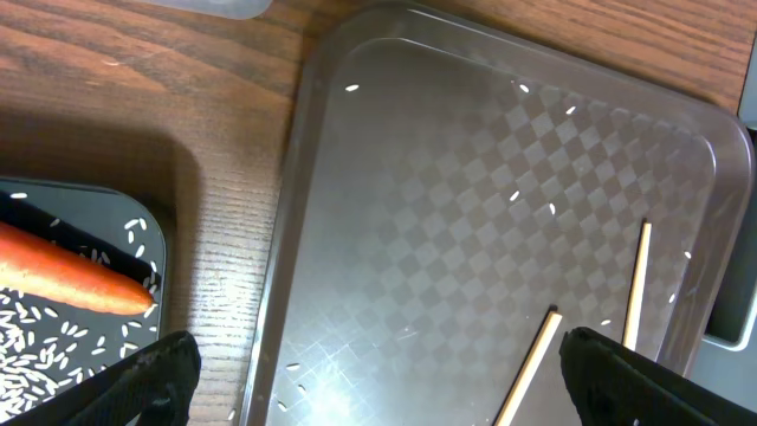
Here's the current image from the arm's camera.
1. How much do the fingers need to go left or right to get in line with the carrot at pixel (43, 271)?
Left 0.148 m.
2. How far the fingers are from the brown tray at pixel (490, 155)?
0.159 m.
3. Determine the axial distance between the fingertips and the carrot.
0.068 m.
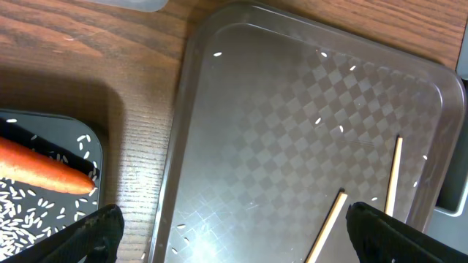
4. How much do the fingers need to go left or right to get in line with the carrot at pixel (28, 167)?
Left 0.148 m.
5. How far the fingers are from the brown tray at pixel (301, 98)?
0.157 m.
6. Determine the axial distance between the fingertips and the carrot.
0.068 m.
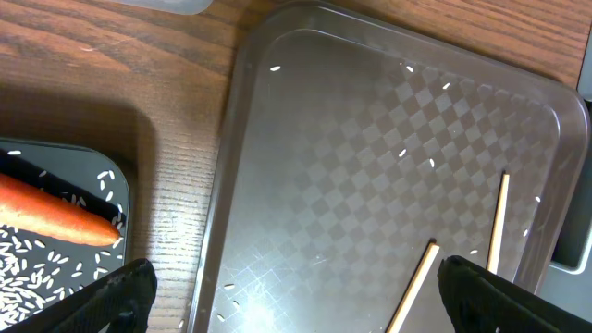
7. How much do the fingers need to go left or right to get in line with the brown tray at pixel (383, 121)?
Right 0.064 m.
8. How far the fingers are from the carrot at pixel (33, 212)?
0.165 m.
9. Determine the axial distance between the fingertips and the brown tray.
0.145 m.
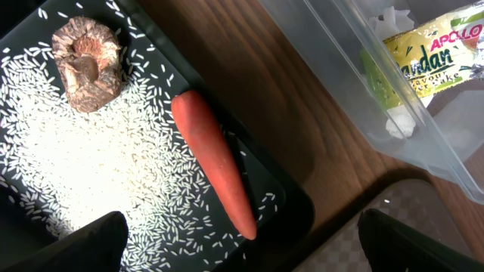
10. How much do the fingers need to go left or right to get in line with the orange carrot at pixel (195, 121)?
Left 0.035 m.
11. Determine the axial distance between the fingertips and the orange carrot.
0.097 m.
